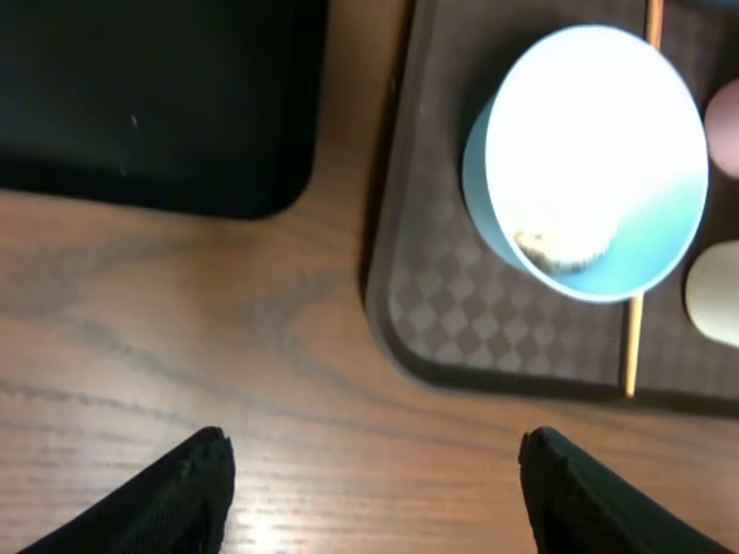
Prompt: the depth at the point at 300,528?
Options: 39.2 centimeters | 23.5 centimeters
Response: 23.5 centimeters

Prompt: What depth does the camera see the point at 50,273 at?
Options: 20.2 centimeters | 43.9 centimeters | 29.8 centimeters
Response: 20.2 centimeters

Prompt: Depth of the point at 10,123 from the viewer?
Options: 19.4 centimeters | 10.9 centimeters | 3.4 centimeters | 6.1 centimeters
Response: 19.4 centimeters

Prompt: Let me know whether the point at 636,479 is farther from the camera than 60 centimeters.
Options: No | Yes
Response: No

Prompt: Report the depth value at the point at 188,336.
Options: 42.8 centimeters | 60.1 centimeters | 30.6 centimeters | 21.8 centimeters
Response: 21.8 centimeters

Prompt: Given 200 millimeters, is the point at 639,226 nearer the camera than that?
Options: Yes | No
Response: No

